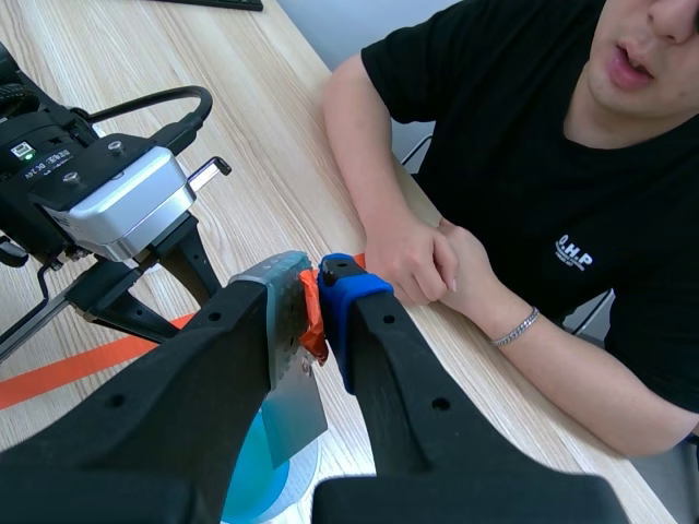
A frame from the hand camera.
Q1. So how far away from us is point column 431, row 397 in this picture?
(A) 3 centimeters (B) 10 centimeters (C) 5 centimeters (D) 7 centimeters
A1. D

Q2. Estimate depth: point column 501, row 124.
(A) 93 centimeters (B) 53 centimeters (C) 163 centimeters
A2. B

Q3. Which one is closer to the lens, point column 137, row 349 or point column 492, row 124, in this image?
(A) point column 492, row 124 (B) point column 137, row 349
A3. B

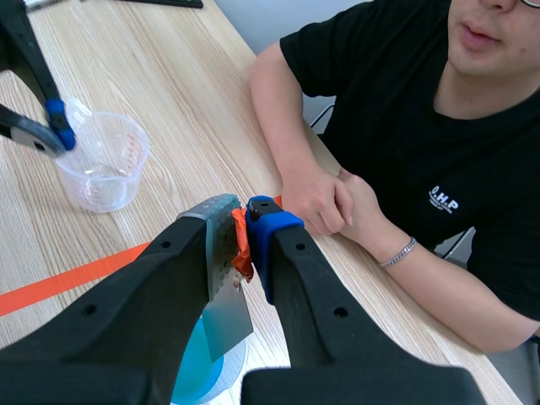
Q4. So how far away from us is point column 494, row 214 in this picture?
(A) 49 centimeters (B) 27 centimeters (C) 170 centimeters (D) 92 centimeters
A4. A

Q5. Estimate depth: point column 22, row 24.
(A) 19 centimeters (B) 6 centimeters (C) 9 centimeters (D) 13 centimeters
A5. A

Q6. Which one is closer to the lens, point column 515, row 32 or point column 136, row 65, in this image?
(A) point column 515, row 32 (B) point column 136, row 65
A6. A

